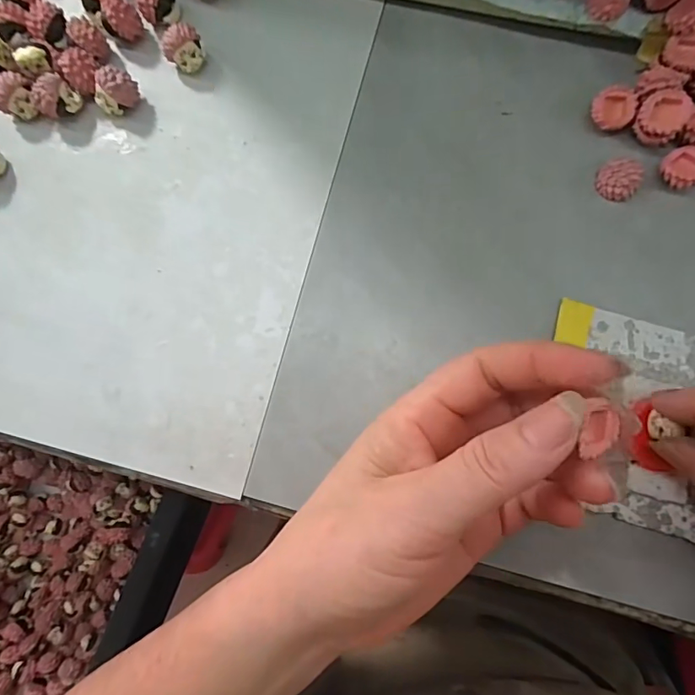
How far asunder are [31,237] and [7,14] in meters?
0.11

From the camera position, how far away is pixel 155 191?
0.24 meters

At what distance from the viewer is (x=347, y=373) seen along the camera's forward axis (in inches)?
8.70

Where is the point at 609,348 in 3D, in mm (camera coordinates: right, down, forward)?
(120, 1, 216)

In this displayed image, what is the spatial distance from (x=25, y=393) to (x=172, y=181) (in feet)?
0.42

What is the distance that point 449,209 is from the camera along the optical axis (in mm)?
231

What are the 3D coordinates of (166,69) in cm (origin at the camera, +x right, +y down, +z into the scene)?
(-9.7, -14.9, 25.2)

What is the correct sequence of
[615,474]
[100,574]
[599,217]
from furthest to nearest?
[100,574] → [599,217] → [615,474]

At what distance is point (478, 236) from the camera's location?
0.749ft

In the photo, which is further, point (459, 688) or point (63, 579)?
point (63, 579)

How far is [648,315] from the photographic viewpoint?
8.66 inches

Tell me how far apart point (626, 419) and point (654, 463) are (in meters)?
0.07

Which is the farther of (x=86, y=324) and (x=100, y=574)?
(x=100, y=574)

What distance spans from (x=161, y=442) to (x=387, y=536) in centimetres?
12.3

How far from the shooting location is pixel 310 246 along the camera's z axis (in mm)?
232

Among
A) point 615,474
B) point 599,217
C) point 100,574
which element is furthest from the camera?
point 100,574

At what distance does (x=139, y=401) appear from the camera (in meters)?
0.22

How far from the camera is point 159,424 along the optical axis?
221 mm

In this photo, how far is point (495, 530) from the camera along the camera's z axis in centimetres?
18.8

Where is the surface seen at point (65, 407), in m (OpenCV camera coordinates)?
(-0.135, 0.029, 0.224)

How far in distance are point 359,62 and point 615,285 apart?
172 millimetres

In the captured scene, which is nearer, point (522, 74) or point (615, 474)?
point (615, 474)

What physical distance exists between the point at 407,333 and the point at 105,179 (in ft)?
0.57
